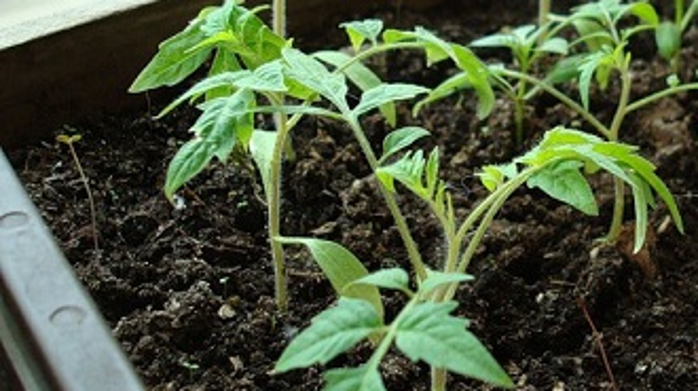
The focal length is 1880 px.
### width of the thin stem @ (276, 210)?
0.3 centimetres

### Report the point-to-point distance between the green sprout in soil @ (235, 22) and the green leaf @ (447, 343).
a. 15.1 centimetres
b. 30.2 centimetres
a.

### Depth of the thin stem @ (276, 210) from the viewer?
a. 547.6 centimetres
b. 62.5 centimetres
c. 265.7 centimetres
d. 128.9 centimetres
b.

### Distance of the green sprout in soil @ (235, 22) from the lens?
a. 59.7 centimetres
b. 41.3 centimetres
a.

### Depth estimate for the green leaf @ (447, 343), please.
a. 228.3 centimetres
b. 106.6 centimetres
c. 49.7 centimetres
c.

